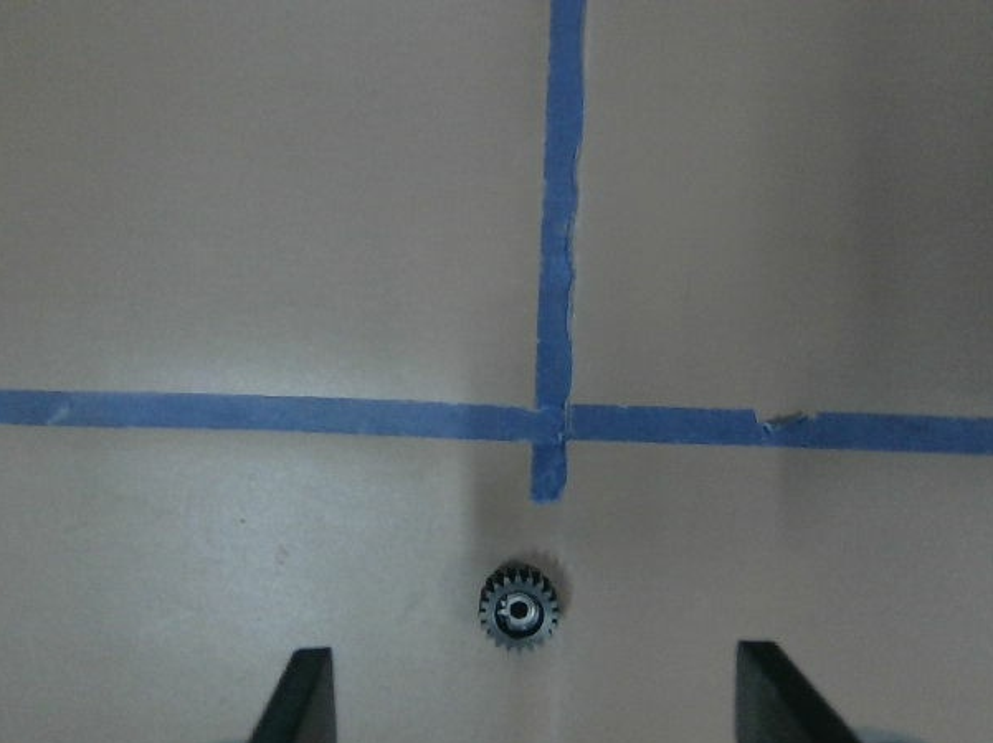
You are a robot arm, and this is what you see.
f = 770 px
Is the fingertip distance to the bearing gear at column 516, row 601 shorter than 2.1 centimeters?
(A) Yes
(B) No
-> (B) No
